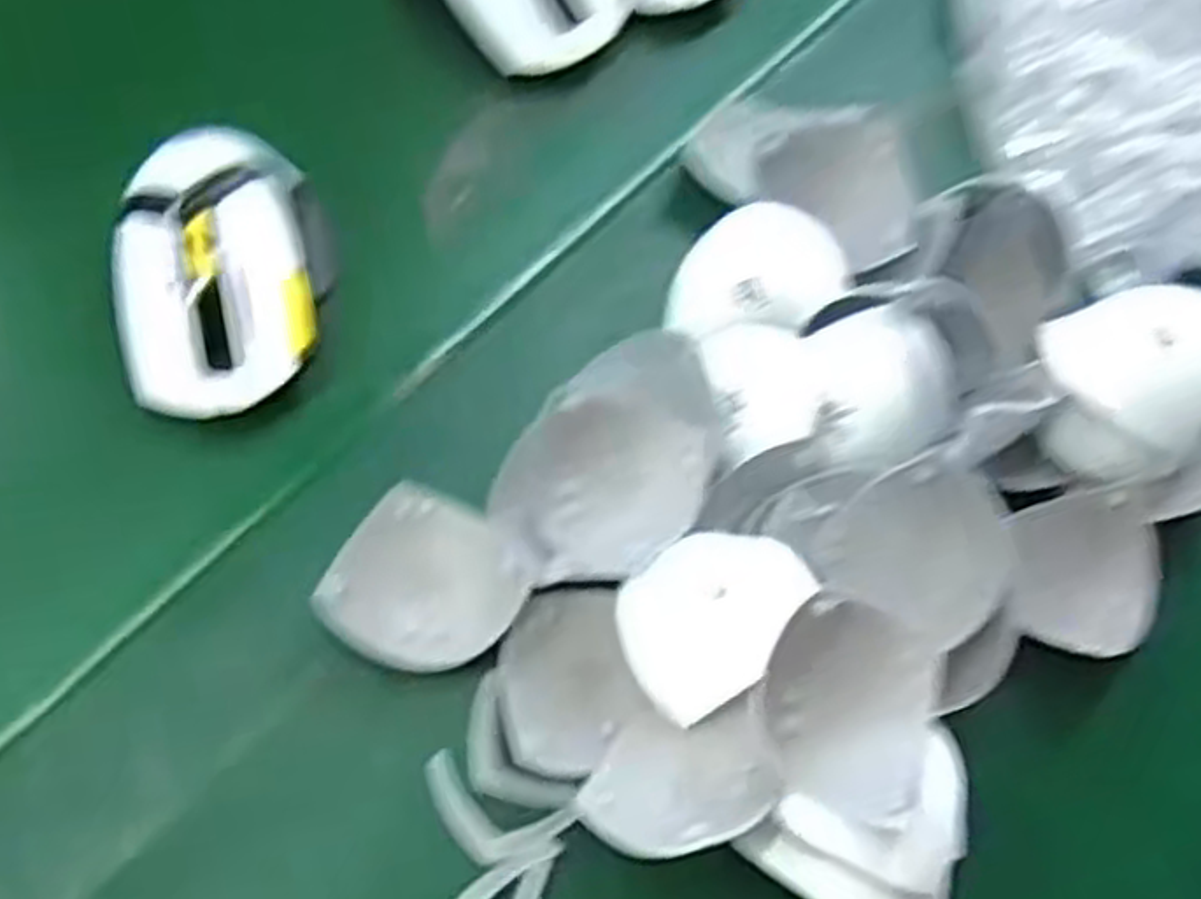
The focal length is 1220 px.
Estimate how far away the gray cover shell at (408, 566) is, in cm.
38.2
